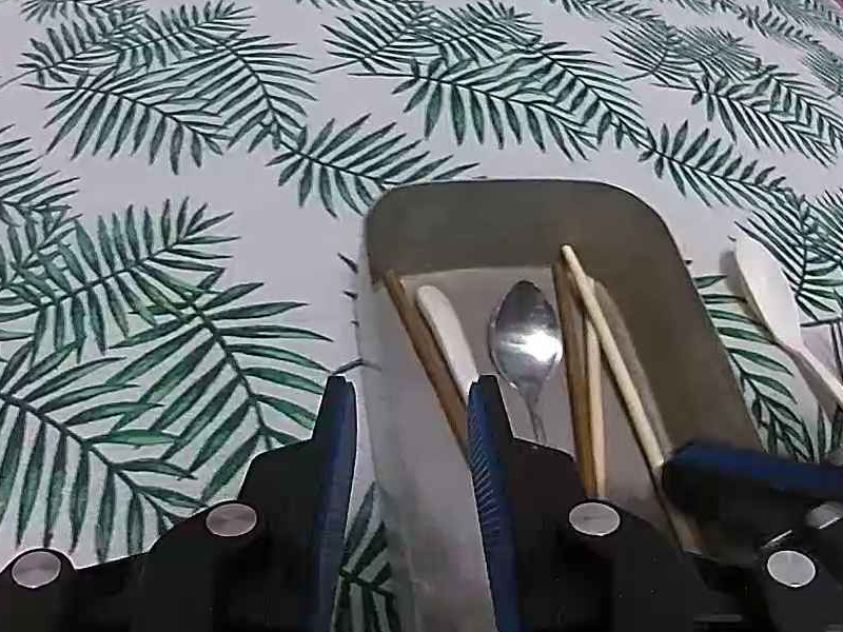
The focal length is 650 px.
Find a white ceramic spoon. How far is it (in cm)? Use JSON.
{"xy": [769, 291], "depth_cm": 29.9}
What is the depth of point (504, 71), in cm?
40.7
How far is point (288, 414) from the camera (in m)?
0.234
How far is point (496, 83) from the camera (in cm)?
39.9
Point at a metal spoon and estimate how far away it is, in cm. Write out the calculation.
Pixel: (523, 334)
Edges: (492, 362), (559, 362)
Size in the image = 559 − 492 = 67 px
Real size ≈ 2.7 cm
Depth = focal length × real size ÷ size in the image = 650 × 2.7 ÷ 67 = 26.2 cm
